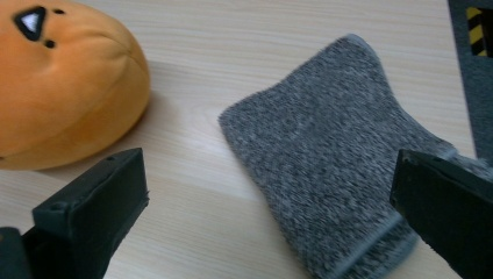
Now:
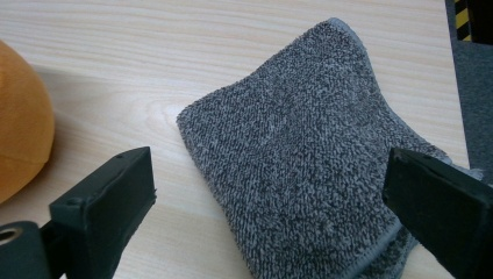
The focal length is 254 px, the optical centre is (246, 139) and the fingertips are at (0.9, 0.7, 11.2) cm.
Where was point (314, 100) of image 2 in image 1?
[336, 100]
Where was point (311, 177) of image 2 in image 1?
[335, 161]
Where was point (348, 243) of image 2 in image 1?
[368, 215]
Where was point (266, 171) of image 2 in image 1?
[297, 158]
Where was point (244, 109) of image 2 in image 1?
[277, 110]
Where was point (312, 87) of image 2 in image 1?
[334, 90]
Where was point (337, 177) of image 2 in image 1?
[358, 161]
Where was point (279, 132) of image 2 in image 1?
[306, 128]
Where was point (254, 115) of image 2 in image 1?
[284, 114]
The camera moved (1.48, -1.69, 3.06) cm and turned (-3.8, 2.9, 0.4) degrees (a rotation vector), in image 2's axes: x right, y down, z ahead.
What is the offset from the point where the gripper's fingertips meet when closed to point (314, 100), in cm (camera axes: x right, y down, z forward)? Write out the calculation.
Match in image 1: (336, 100)
Lens distortion: small
Corrected for the turn = (336, 100) rotated by (3.8, -2.9, -0.4) degrees = (322, 83)
Parallax in y = 83 - 100 = -17 px
Pixels from centre = 83 - 139 = -56 px
Depth = (focal length * move down - pixels from centre * move ahead) / parallax = (254 * (-1.69) - (-56) * 3.06) / (-17) = (-429.26 - (-171.36)) / (-17) = -257.9 / (-17) = 15.2 cm
Right of the camera = (x - centre x) * depth / focal length = (314 - 246) * 15.2 / 254 = 4.1 cm
Down from the camera = (y - centre y) * depth / focal length = (100 - 139) * 15.2 / 254 = -2.3 cm
Offset = (right, down, depth) - fingertips = (4.1, -2.3, 15.2) - (0.9, 0.7, 11.2) = (3.2, -3.0, 4.0) cm
Would closing now pinch that exact spot? no
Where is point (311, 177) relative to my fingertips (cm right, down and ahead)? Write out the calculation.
Match in image 1: (335, 161)
Lens distortion: small
Corrected for the turn = (335, 161) rotated by (3.8, -2.9, -0.4) degrees = (321, 143)
Parallax in y = 143 - 177 = -34 px
Pixels from centre = 143 - 139 = 4 px
Depth = (focal length * move down - pixels from centre * move ahead) / parallax = (254 * (-1.69) - 4 * 3.06) / (-34) = (-429.26 - 12.24) / (-34) = -441.5 / (-34) = 13.0 cm
Right of the camera = (x - centre x) * depth / focal length = (311 - 246) * 13.0 / 254 = 3.3 cm
Down from the camera = (y - centre y) * depth / focal length = (177 - 139) * 13.0 / 254 = 1.9 cm
Offset = (right, down, depth) - fingertips = (3.3, 1.9, 13.0) - (0.9, 0.7, 11.2) = (2.4, 1.2, 1.8) cm
Would closing now pinch that exact spot? maybe
